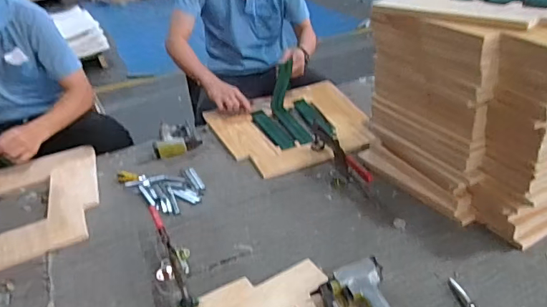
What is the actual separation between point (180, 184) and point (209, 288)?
0.39 metres

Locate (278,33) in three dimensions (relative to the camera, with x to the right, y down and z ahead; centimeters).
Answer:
(3.3, -47.8, 179.7)

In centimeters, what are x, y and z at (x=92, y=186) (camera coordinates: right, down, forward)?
(-49.1, 9.7, 127.0)

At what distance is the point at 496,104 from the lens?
79.0 centimetres

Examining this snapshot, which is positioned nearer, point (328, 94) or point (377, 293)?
point (377, 293)

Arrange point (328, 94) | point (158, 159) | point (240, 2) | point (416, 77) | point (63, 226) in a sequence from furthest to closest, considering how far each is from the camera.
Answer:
point (240, 2), point (328, 94), point (158, 159), point (63, 226), point (416, 77)

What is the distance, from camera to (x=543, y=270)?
770mm

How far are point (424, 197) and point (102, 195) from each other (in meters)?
0.85

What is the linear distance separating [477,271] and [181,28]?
1.31m

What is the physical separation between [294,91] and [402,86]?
0.68 meters

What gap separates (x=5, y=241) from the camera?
1.10 m

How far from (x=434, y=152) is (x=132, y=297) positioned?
0.72 metres

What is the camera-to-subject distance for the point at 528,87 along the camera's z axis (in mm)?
708

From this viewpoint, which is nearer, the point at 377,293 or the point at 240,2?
the point at 377,293

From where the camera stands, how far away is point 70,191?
1.27 m

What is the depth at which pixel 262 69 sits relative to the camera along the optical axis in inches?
72.57

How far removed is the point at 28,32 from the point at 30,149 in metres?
0.41

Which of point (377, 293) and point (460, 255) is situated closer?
point (377, 293)

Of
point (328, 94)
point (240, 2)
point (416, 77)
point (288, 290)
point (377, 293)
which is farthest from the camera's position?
point (240, 2)

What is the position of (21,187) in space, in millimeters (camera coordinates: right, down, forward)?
(-701, 102, 1324)

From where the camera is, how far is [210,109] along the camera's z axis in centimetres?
151.3

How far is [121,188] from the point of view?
1244mm

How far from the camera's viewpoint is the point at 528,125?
729 millimetres
